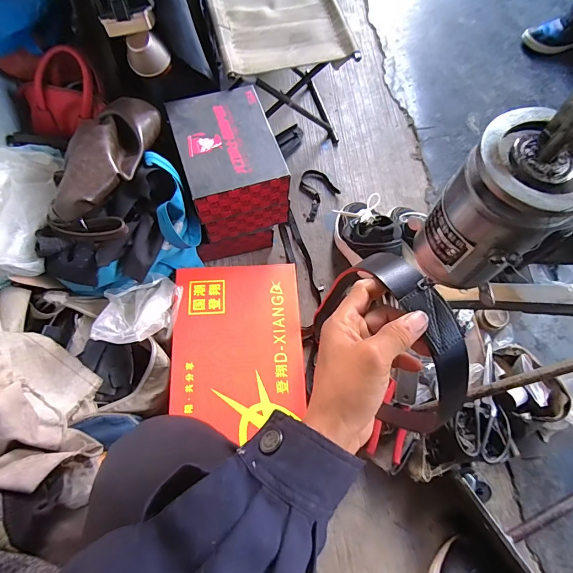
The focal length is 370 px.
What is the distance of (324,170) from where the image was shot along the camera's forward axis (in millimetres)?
862

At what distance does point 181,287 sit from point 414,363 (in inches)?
15.89

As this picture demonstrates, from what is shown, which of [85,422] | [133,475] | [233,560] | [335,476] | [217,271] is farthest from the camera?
[217,271]

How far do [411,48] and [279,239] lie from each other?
2.126ft

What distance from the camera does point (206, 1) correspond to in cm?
67.4

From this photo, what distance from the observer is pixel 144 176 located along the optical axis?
1.844 ft

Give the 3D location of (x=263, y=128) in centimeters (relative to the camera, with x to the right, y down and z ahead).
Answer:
(-3.9, -27.1, 62.7)

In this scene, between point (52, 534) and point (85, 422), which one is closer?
point (52, 534)

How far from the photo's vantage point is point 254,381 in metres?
0.577

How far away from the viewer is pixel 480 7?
1.006 metres

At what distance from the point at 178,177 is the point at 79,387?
36.4 centimetres

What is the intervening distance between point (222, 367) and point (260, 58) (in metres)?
0.544

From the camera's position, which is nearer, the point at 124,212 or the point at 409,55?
the point at 124,212

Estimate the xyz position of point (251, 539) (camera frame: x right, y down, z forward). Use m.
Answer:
(-0.021, 0.154, 0.222)

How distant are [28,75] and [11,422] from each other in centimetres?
60.2

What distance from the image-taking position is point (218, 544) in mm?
216

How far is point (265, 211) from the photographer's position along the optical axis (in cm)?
67.1

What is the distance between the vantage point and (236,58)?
0.648 metres

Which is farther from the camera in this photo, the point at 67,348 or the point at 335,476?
the point at 67,348

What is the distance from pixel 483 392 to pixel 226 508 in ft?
1.413

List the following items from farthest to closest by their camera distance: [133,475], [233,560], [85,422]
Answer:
[85,422]
[133,475]
[233,560]

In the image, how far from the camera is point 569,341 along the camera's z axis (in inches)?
28.74

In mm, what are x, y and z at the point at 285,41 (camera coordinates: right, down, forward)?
(-2, -446, 665)
